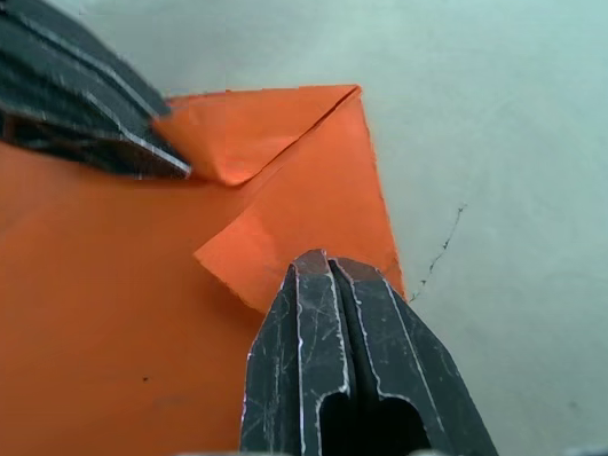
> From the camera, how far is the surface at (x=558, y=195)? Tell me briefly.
It's about 122 mm away.
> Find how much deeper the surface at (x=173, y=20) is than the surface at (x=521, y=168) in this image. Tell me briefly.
Depth difference is 44 mm.
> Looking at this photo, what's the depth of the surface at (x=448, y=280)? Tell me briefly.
About 113 mm from the camera.
